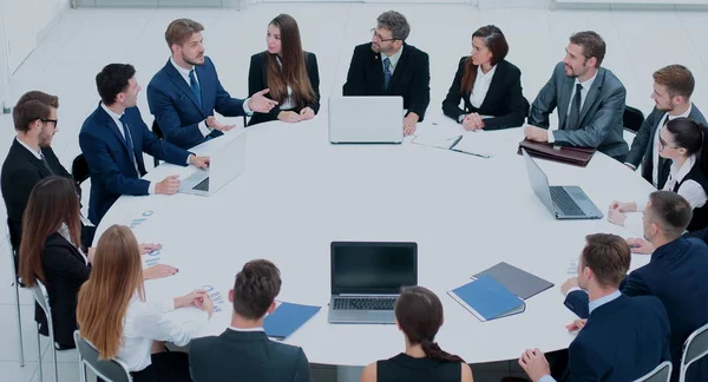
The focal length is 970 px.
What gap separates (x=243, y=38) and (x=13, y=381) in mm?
5749

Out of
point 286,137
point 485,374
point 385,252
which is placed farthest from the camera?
point 286,137

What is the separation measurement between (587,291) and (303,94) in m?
2.91

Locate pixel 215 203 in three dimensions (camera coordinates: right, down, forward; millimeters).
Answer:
(-736, 66, 5168)

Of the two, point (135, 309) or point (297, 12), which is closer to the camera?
point (135, 309)

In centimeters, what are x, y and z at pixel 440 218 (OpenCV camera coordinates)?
(45, 14, 504)

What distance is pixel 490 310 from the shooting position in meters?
4.20

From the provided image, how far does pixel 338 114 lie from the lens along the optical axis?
19.1 ft

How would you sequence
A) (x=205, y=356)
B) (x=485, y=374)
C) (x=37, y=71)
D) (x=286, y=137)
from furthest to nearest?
1. (x=37, y=71)
2. (x=286, y=137)
3. (x=485, y=374)
4. (x=205, y=356)

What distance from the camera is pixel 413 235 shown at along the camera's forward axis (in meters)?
4.87

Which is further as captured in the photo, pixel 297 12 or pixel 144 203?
pixel 297 12

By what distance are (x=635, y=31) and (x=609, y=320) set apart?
7155 mm

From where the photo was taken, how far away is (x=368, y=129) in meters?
5.90

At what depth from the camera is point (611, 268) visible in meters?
3.85

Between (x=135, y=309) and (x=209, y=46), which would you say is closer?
(x=135, y=309)

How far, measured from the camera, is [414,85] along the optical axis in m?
6.69

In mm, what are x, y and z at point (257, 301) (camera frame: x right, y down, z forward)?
(-356, 408, 3605)

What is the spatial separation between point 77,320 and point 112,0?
25.2 feet

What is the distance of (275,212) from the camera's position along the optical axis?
5.09m

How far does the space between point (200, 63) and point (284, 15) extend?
0.70m

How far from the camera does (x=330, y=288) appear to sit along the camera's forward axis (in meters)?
4.31

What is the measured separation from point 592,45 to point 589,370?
276 centimetres

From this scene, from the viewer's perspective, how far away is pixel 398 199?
524 centimetres
